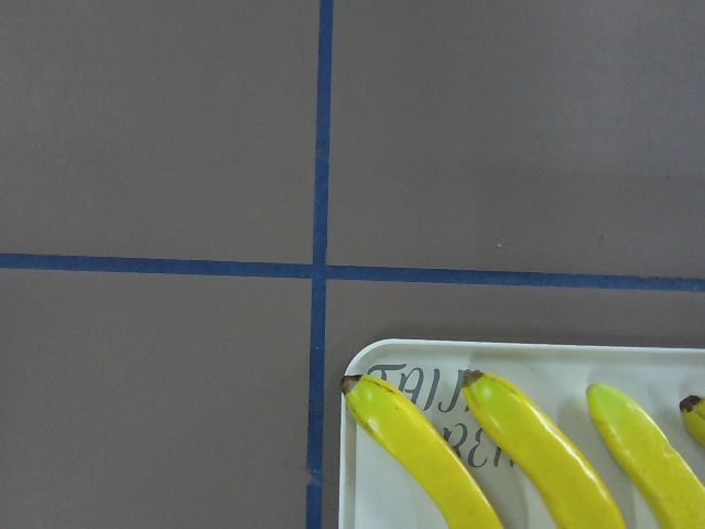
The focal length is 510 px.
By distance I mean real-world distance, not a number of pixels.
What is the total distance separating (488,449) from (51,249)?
325 mm

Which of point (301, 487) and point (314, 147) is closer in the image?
point (301, 487)

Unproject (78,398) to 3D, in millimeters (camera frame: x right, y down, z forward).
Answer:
(-179, 85, 333)

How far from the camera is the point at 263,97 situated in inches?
14.44

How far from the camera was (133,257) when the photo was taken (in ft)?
1.137

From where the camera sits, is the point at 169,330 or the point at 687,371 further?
the point at 687,371

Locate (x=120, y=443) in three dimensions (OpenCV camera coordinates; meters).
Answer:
(-0.151, 0.114, 0.332)

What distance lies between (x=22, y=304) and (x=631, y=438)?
0.408 m

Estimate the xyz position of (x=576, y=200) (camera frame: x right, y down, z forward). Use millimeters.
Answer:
(165, -50, 378)

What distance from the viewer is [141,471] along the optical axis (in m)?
0.331

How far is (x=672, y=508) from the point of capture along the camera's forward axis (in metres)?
0.325

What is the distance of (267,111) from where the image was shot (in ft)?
1.200

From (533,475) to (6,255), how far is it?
0.371m

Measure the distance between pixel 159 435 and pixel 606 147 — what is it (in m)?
0.378

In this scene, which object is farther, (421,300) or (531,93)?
(531,93)

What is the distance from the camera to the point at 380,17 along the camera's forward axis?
38.1 cm

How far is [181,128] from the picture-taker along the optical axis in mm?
359

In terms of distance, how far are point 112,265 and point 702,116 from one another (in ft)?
1.474

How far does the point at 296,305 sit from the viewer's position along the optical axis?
0.352 m

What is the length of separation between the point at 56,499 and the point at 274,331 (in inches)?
6.81

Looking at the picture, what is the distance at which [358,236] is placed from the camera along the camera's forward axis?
36.1 cm
